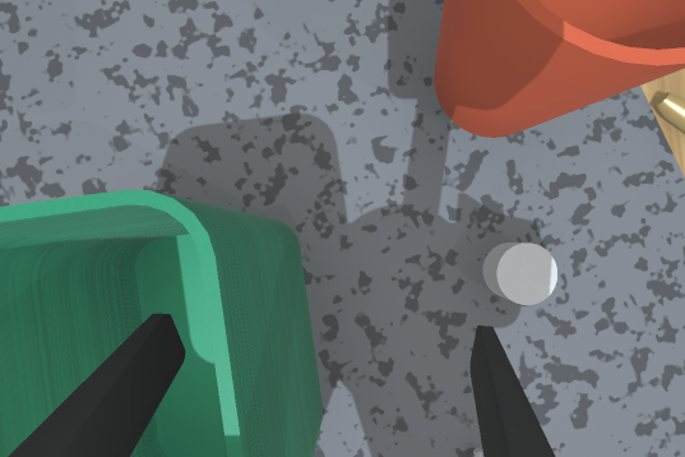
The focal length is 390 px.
1. Would a 53 millimeters advance of the TCP along its approach vector fall short of the bin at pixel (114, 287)?
(A) Yes
(B) No
(B)
2. Is the robot's tool lined up with the cup, allowing 30 millimeters of error?
(A) Yes
(B) No
(B)
3. From the TCP, which is closer: the spot at pixel (98, 0) or the cap?
(A) the cap
(B) the spot at pixel (98, 0)
(A)
4. Is the gripper to the left of the bin in the image?
(A) Yes
(B) No
(B)
5. how far to the spot at pixel (291, 95) from the fingertips
(A) 77 millimeters
(B) 161 millimeters
(C) 111 millimeters
(D) 53 millimeters
(C)
6. How far ahead along the tool axis is the cup from the TCP?
(A) 27 millimeters
(B) 44 millimeters
(C) 70 millimeters
(A)
